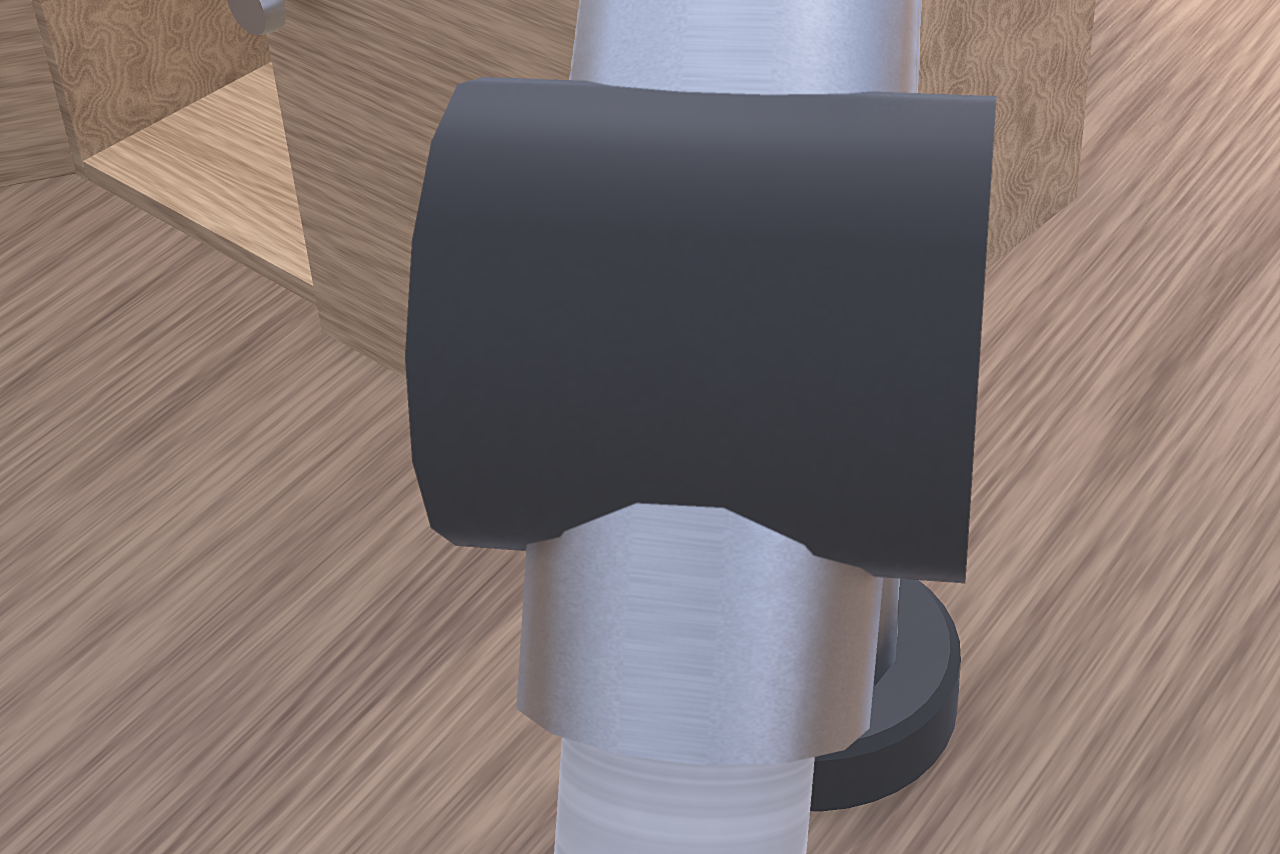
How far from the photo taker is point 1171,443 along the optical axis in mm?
899

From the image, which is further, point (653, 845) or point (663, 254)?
point (653, 845)

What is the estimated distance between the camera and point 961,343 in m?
0.321

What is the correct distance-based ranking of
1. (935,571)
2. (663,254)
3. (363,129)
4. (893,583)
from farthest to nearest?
(363,129) → (893,583) → (935,571) → (663,254)

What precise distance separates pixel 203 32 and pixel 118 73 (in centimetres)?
5.7

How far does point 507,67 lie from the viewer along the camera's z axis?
2.580 feet

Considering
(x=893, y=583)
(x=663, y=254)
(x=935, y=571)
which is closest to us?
(x=663, y=254)

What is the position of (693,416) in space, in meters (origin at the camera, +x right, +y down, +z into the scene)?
(0.008, -0.002, 0.331)

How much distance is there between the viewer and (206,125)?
1.125m

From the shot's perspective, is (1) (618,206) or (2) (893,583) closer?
(1) (618,206)

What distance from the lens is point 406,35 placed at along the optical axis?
82.0cm

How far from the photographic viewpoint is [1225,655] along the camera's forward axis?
31.55 inches

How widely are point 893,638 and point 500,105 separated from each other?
0.436 metres

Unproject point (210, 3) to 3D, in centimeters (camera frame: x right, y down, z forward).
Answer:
(-23.2, -22.8, 112.6)

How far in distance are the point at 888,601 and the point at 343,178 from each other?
324 millimetres

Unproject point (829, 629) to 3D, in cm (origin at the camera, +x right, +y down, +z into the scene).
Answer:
(3.2, 3.4, 35.4)

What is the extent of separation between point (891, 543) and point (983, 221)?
0.181 ft

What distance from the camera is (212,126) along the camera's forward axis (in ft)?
3.687

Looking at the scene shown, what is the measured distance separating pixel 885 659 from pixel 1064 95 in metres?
0.361

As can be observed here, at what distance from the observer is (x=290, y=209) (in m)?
1.057

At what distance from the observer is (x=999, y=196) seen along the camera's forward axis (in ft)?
3.231

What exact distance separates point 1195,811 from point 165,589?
0.417 m
